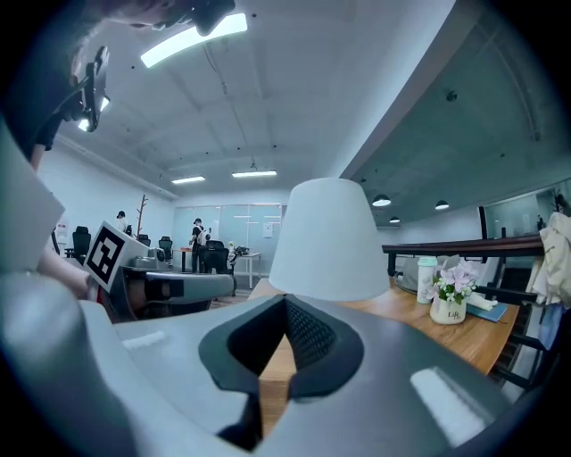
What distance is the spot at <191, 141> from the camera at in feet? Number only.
9.0

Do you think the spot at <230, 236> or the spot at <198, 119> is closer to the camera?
spot at <198, 119>

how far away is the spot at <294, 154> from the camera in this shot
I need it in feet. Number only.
11.6

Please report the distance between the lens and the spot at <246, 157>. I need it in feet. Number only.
11.9

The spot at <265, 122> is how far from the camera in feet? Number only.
8.1

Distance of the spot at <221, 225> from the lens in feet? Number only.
14.0

